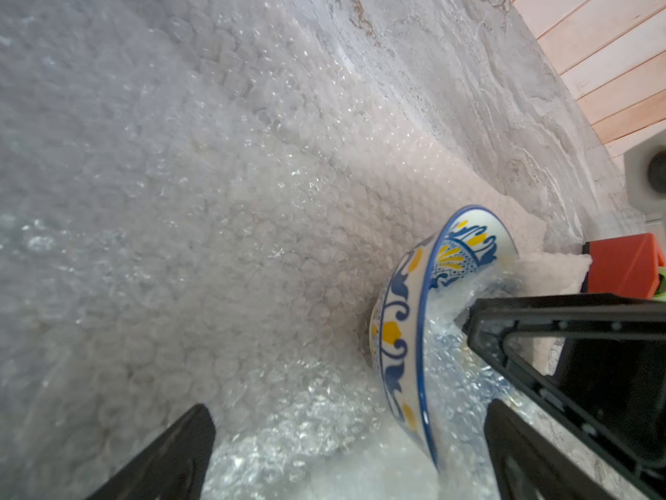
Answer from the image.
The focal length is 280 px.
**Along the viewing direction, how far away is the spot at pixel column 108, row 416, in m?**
0.100 meters

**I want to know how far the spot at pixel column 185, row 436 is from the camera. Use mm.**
79 millimeters

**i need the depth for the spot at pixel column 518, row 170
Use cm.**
29.1 centimeters

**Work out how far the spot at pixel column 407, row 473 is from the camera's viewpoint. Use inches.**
6.2 inches

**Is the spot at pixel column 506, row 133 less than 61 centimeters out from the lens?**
yes

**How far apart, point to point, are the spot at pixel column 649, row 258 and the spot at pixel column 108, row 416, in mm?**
480 millimeters

